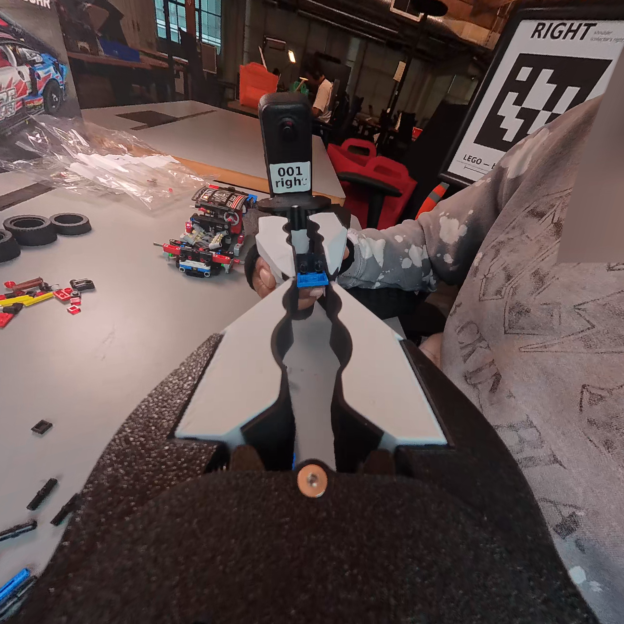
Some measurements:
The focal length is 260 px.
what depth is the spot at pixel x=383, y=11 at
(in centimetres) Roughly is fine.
441 centimetres
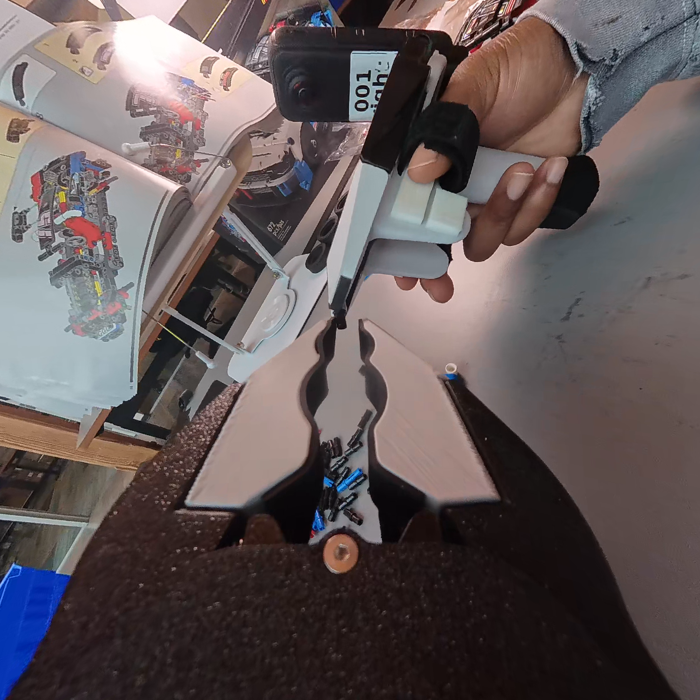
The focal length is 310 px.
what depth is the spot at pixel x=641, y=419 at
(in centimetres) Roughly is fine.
14 centimetres
